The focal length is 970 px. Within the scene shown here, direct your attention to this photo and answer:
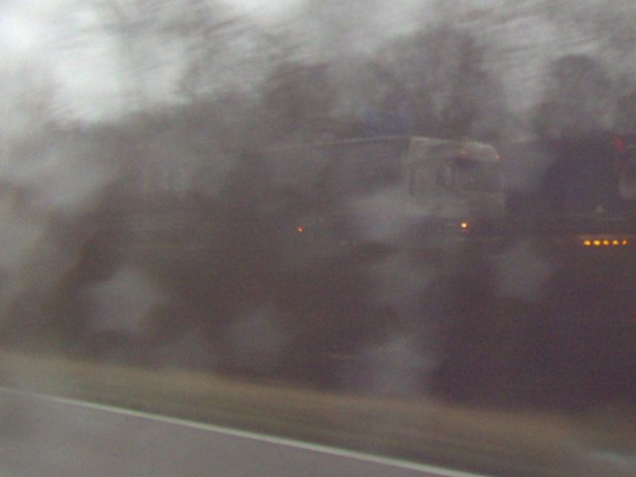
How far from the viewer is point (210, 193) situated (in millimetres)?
17653

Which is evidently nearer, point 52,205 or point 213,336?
point 213,336

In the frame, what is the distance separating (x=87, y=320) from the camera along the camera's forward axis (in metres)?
19.8

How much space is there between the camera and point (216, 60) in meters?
16.9

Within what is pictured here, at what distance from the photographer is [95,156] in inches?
875

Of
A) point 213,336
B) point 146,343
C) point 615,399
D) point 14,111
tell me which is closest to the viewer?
point 615,399

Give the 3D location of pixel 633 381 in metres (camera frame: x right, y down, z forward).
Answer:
(3.53, 1.56, 10.40)

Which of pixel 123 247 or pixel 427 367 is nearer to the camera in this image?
pixel 427 367

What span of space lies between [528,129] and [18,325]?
17152 millimetres

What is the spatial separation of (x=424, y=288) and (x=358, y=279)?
5.65ft

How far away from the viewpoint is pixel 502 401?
44.3 ft

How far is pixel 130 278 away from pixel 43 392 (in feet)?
24.2

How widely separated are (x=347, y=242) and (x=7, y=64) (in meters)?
24.6

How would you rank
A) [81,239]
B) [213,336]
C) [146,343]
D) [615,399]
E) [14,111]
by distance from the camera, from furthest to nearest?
[14,111], [81,239], [146,343], [213,336], [615,399]

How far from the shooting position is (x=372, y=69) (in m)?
14.9

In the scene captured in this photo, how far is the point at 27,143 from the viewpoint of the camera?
1440 inches

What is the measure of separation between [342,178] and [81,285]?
22.0 feet

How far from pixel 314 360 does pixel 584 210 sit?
14.5 feet

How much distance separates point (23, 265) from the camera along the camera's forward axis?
903 inches

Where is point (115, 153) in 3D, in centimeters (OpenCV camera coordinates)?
(-442, -184, 2260)

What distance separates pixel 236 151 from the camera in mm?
18047

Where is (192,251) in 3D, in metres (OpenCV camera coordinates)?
(-2.12, 0.22, 17.48)

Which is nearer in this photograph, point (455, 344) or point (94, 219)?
point (455, 344)
